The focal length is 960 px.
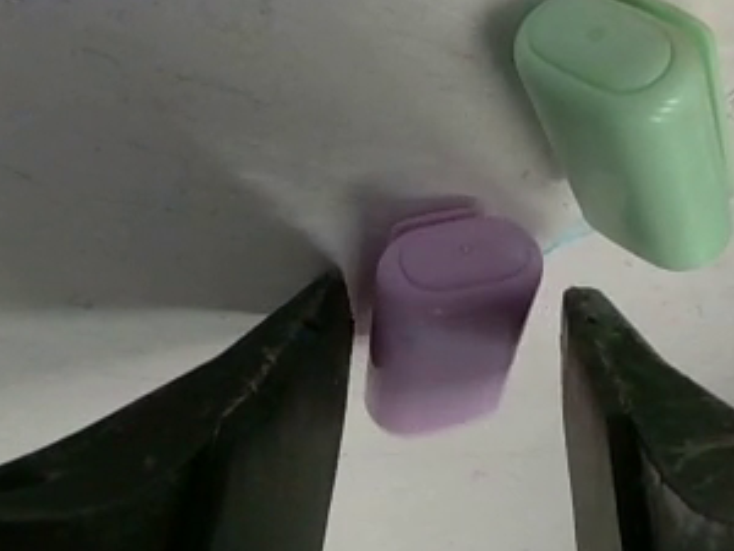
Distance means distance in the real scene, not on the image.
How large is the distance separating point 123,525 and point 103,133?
5.7 centimetres

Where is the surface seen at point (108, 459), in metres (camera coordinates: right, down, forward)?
(-0.021, 0.015, 0.086)

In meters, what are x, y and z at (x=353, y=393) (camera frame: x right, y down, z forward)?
(-0.002, 0.021, 0.180)

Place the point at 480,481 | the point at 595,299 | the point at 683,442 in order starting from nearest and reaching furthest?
1. the point at 683,442
2. the point at 595,299
3. the point at 480,481

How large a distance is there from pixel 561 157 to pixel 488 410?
52 millimetres

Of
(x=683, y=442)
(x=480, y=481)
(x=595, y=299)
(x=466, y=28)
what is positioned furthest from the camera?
(x=480, y=481)

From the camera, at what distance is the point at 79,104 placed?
0.354ft

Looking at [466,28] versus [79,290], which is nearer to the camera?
[466,28]

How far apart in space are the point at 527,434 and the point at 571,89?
129mm

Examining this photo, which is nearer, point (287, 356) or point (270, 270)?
point (287, 356)

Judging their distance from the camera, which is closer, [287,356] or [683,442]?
[683,442]

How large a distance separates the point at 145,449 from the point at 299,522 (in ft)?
0.128

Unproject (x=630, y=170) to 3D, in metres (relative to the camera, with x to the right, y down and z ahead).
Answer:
(0.031, -0.012, 0.111)

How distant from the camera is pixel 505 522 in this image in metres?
0.265

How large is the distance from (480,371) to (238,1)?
0.231ft

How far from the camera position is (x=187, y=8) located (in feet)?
0.329

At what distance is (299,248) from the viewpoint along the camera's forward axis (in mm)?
139

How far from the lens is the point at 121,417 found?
0.098 m

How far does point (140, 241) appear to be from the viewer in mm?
130

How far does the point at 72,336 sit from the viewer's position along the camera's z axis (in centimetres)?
14.3

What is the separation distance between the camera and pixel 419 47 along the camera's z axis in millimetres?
113

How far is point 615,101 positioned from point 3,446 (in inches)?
4.51

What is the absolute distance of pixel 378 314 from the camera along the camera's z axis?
0.455ft
